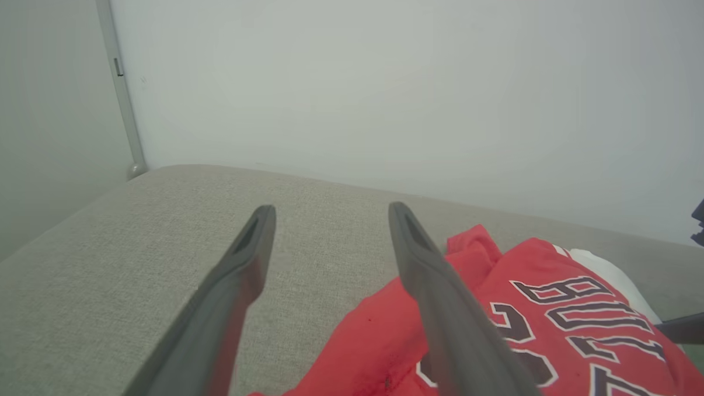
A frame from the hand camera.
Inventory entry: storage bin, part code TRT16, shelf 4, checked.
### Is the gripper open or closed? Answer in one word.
Open

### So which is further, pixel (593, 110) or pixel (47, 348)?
Pixel (593, 110)

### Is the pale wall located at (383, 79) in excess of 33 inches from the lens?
No

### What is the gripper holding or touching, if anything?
The gripper doesn't appear to be holding anything.

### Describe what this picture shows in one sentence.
A two-fingered gripper is over a grey surface with a crumpled red piece of clothing with lettering on it, in front of a pale wall.

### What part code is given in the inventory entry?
TRT16

